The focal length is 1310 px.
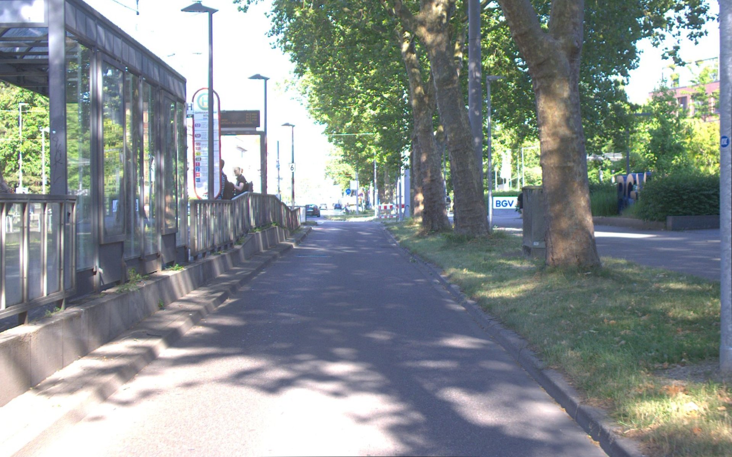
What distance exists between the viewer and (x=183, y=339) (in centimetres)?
1322

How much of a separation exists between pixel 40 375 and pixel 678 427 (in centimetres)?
443

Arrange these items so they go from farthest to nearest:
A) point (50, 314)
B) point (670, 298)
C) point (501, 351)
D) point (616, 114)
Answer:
point (616, 114), point (670, 298), point (501, 351), point (50, 314)

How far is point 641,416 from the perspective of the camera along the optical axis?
7.98 meters

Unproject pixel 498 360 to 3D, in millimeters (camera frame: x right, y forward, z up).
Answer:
(1236, 11941, -1238)

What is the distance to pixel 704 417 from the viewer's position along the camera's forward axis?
7.71 m

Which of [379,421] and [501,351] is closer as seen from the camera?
[379,421]

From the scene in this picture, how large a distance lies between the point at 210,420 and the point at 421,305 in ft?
29.7

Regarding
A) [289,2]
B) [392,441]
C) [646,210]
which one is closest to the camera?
[392,441]

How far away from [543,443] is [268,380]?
307 cm

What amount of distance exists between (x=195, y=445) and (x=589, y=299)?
7909mm

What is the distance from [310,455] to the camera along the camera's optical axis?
7645 millimetres

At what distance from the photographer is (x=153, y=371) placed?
11.0 metres

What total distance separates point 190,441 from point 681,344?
4188 mm

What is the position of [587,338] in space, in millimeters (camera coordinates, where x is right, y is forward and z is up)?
(2026, 11811, -1029)

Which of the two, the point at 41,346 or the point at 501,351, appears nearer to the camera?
the point at 41,346

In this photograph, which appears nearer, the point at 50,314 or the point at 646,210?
the point at 50,314

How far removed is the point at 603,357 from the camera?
414 inches

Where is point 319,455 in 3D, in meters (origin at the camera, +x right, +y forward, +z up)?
(-0.26, 7.62, -1.35)

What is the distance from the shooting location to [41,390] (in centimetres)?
897

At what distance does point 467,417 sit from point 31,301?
324 centimetres

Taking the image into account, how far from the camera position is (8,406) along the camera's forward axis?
8.30 meters

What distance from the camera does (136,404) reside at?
367 inches
